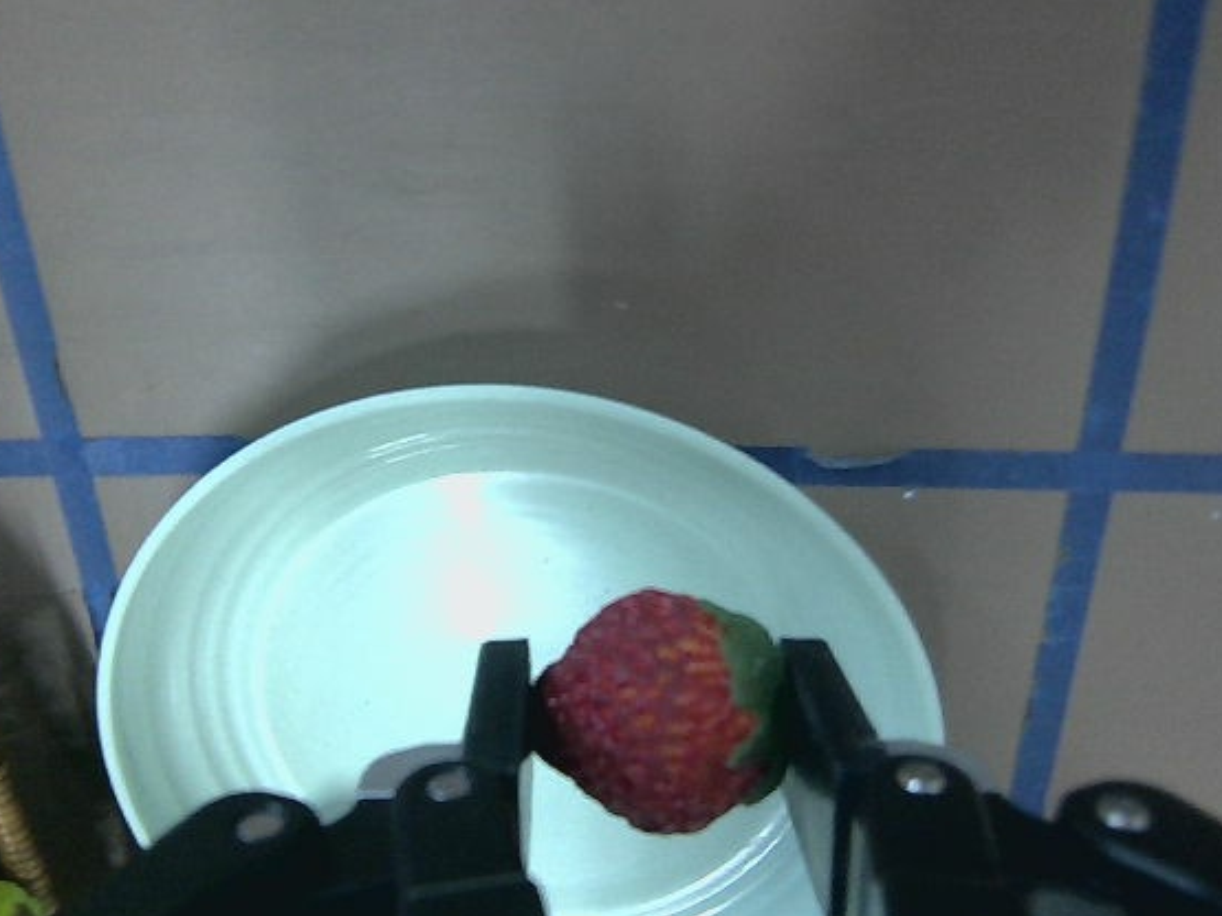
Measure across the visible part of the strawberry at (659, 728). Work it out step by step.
Physical size ~ 3.3 cm
Edge pixels: (659, 591), (659, 831)
Apparent size = 831 - 591 = 240 px
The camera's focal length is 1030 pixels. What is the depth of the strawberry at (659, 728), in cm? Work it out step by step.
Depth = focal length * physical size / apparent size = 1030 * 3.3 / 240 = 14.2 cm
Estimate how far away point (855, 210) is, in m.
0.208
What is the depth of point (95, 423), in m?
0.240
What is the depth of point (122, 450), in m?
0.242
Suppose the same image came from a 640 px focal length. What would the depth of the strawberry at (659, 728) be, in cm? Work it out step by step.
Depth = focal length * physical size / apparent size = 640 * 3.3 / 240 = 8.8 cm
